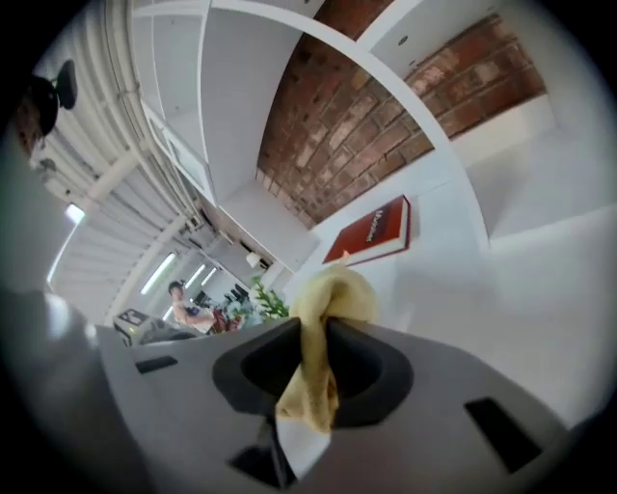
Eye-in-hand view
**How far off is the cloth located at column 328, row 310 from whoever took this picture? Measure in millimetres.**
104 mm

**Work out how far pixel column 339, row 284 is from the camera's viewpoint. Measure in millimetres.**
106 mm

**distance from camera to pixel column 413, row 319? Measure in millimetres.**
158 mm

